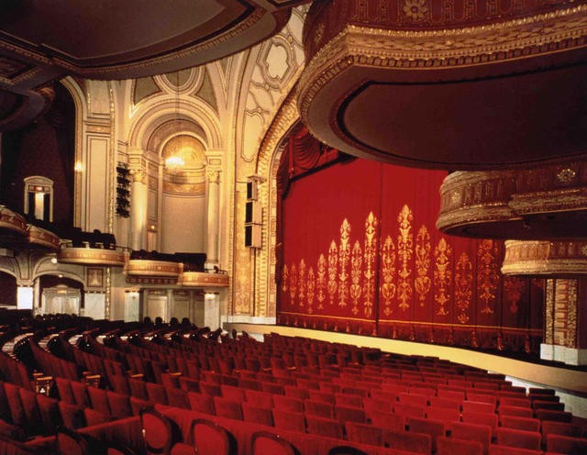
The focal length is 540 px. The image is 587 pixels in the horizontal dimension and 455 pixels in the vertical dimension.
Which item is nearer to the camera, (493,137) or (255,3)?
(255,3)

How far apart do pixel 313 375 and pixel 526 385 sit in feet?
15.9

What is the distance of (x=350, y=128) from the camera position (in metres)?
4.61

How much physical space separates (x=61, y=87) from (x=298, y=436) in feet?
72.2

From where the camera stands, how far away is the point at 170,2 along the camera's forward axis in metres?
3.77

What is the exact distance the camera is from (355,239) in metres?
16.4

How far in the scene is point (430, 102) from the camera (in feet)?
12.8

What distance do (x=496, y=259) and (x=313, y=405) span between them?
799 centimetres

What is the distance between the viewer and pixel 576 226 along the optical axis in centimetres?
677

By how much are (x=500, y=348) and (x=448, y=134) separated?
811 cm

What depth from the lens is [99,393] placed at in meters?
4.92

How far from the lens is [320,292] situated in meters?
17.8

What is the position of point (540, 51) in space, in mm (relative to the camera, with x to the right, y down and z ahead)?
(1370, -974, 2988)

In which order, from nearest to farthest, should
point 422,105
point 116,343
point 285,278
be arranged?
point 422,105 → point 116,343 → point 285,278

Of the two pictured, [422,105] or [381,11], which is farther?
[422,105]

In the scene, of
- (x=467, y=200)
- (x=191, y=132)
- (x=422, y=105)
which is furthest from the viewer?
(x=191, y=132)

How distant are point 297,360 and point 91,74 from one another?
654 cm

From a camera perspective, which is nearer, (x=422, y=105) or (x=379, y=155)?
(x=422, y=105)

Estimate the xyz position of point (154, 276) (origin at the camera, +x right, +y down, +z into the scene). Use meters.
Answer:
(-5.41, 1.91, 20.98)

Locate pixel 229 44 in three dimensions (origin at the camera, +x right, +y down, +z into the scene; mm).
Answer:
(-498, -1429, 4211)

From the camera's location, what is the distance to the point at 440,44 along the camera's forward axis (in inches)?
124

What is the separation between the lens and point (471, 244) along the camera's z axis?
12.4 m

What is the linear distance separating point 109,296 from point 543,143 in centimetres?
1953
